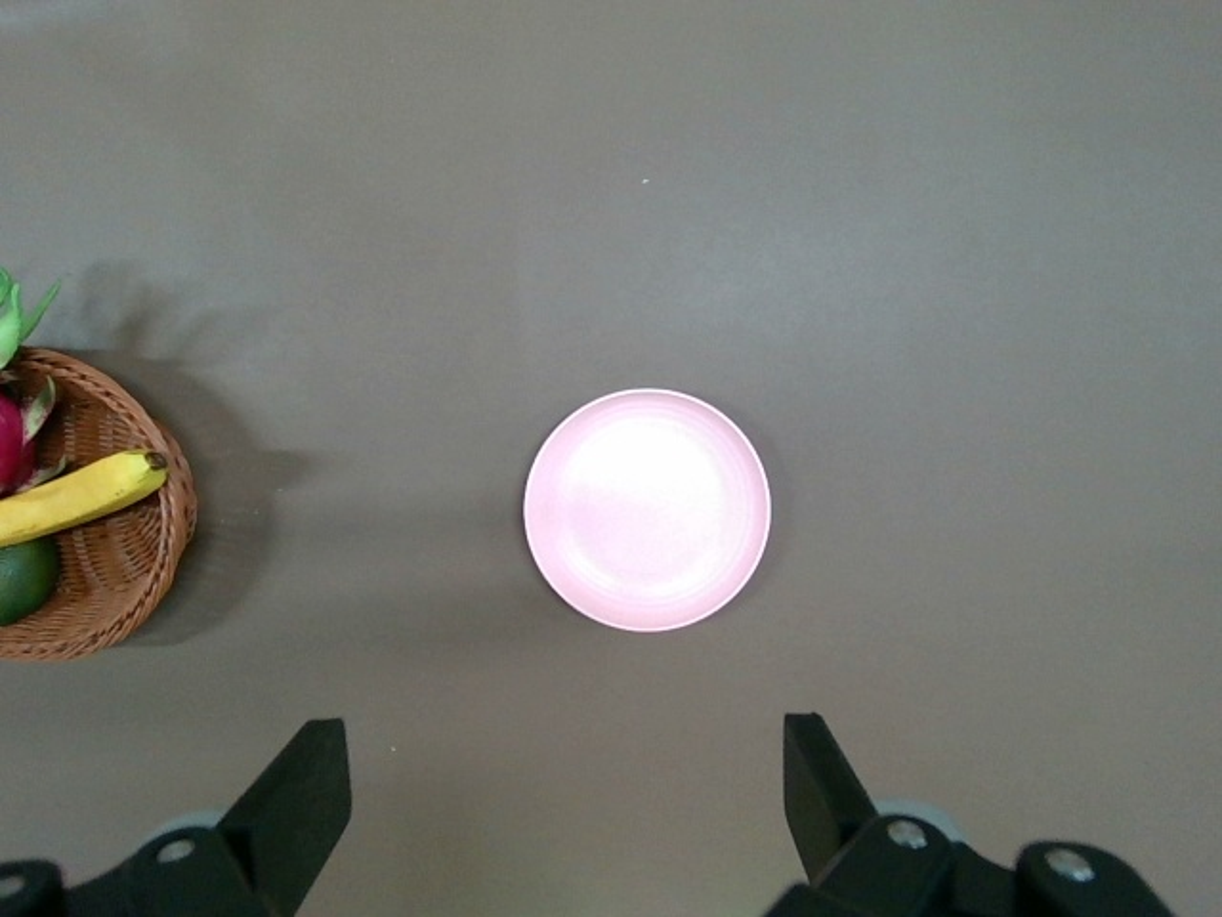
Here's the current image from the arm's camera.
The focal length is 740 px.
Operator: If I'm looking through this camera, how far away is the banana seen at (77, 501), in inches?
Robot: It's roughly 21.1 in from the lens.
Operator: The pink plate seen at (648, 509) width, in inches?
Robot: Probably around 7.8 in.
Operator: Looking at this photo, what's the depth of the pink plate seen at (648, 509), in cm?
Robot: It's roughly 60.9 cm from the lens.
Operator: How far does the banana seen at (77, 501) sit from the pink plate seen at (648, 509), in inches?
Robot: 16.8 in or so.
